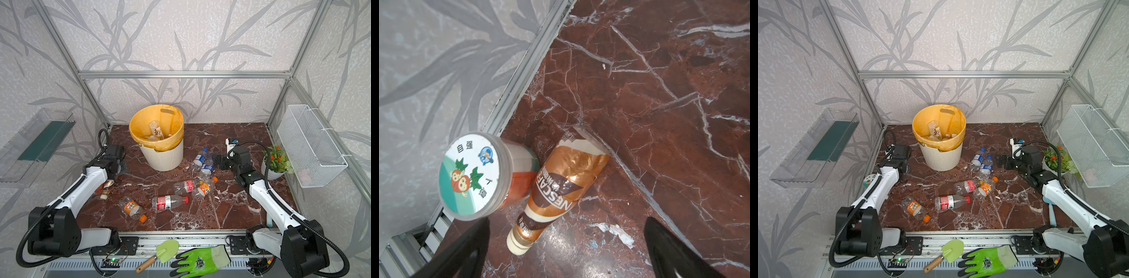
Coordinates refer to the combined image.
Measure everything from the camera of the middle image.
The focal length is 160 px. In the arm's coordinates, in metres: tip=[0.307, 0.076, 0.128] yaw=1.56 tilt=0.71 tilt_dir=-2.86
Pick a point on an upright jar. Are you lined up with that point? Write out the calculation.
Upright jar: pixel (474, 173)
Where the gripper would land if it went straight down: (586, 198)
Error right in the picture ≈ -0.101 m
Error up in the picture ≈ 0.032 m
Picture right, in the arm's axes = (cos(yaw), sin(yaw)) = (cos(1.56), sin(1.56)) = (0.011, 1.000)
Picture up, in the arm's axes = (-sin(yaw), cos(yaw)) = (-1.000, 0.011)
Move = error right · picture right + error up · picture up = -0.101 · (0.011, 1.000) + 0.032 · (-1.000, 0.011) = (-0.033, -0.101) m
Goal = tip + move = (0.307, 0.076) + (-0.033, -0.101) = (0.274, -0.025) m
Length of the move = √((-0.033)² + (-0.101)²) = 0.106 m
Lined up (within 0.02 m)? 0.106 ≥ 0.02, so no
